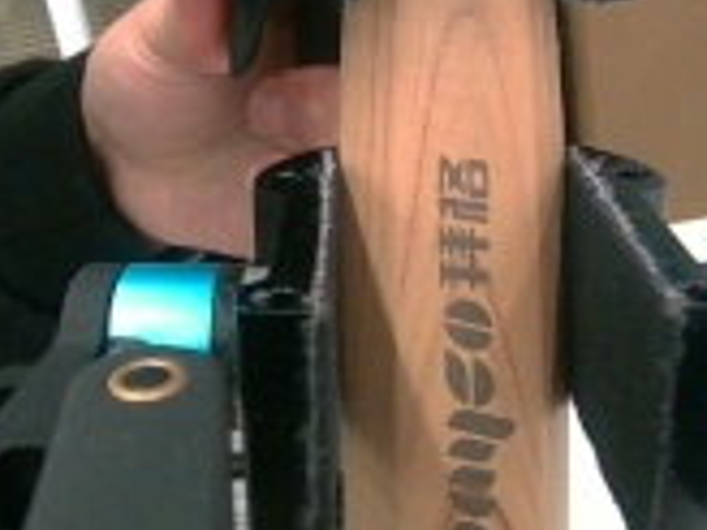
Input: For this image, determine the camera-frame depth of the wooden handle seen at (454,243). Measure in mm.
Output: 92 mm.
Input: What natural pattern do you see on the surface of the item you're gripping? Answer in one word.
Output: Grain
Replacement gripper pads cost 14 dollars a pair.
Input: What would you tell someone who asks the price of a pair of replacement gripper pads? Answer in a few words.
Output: 14 dollars a pair
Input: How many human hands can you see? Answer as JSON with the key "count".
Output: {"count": 1}
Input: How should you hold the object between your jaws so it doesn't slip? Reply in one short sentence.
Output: Keep the jaws pressed evenly and firmly against both of its sides.
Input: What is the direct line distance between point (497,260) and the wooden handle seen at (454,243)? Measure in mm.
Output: 5 mm.
